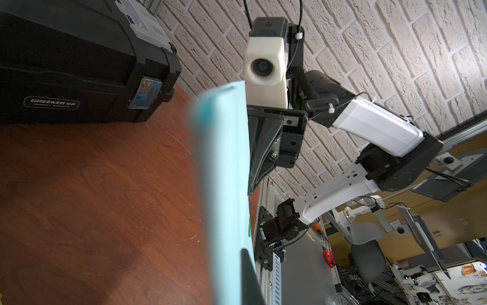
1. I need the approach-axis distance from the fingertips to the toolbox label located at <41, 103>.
Around 0.187 m forward.
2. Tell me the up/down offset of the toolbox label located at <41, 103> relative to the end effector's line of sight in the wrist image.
Roughly 0.043 m up.
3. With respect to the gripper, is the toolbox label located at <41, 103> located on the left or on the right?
Easy: left.
